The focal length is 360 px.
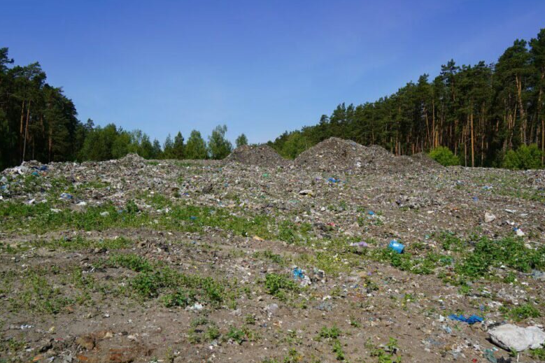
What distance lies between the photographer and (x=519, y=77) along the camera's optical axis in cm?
2739

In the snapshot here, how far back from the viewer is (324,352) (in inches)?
149

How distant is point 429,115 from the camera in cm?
4186

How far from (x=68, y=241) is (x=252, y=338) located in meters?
4.39

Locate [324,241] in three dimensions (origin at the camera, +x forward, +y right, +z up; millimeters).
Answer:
(7942, 1187, -1357)

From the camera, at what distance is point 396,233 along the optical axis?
8308mm

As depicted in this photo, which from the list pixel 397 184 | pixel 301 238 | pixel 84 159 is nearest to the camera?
pixel 301 238

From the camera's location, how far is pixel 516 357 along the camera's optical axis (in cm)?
375

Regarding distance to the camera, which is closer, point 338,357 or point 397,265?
point 338,357

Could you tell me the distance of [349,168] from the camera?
60.8ft

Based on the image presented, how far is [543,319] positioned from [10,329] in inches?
247

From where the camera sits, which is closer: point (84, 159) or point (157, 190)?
point (157, 190)

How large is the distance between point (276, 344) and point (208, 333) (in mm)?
764

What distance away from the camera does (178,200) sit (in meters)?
10.2

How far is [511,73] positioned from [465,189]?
21.1 meters

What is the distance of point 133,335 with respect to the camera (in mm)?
3786

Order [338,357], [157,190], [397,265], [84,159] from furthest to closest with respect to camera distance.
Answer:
[84,159] > [157,190] > [397,265] > [338,357]

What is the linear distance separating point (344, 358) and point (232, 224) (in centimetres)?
529

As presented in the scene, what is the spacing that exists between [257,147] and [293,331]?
69.3ft

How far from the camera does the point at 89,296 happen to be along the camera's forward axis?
4587 mm

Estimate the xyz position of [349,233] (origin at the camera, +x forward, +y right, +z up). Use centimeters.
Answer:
(840, 184, -124)

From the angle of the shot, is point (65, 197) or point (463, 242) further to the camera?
point (65, 197)

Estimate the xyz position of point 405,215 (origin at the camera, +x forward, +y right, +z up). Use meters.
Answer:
(9.37, 3.56, -0.90)
